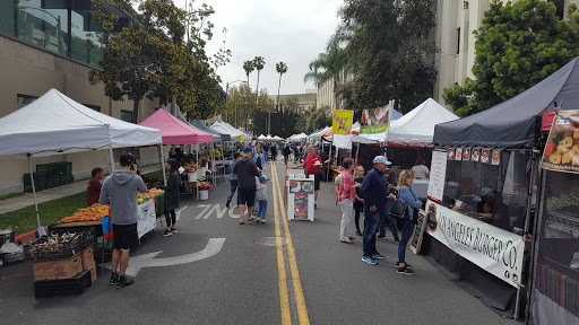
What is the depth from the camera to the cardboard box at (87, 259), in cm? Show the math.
Edges: (87, 247), (90, 269)
Real size across the line of sight ≈ 34.4 cm
Size in pixels = sqrt((90 - 87)^2 + (269 - 247)^2) = 22 px
Focal length ≈ 390 px
Distance = focal length * real size / size in pixels = 390 * 34.4 / 22 = 609.8 cm
